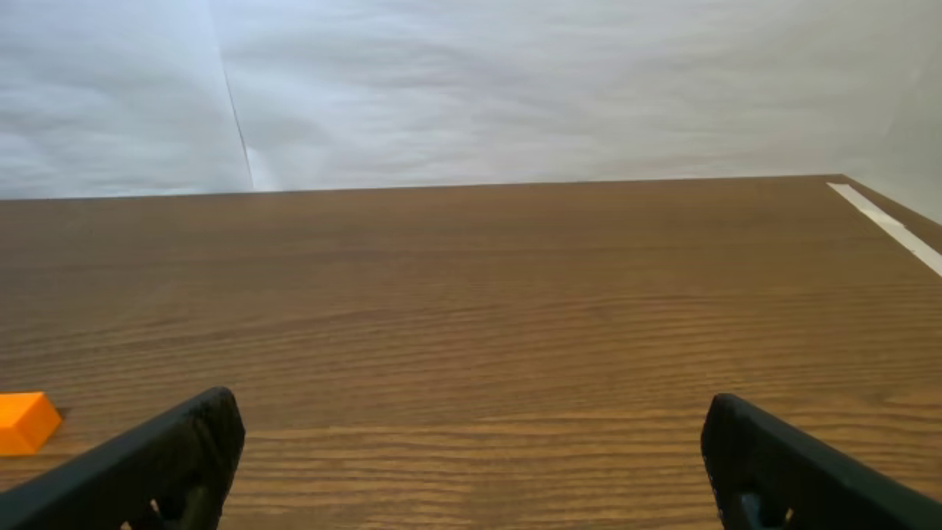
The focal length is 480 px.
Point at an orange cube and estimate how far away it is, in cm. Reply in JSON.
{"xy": [27, 420], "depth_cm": 28.5}
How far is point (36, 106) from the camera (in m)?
0.545
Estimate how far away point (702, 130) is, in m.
0.597
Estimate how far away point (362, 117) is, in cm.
57.2
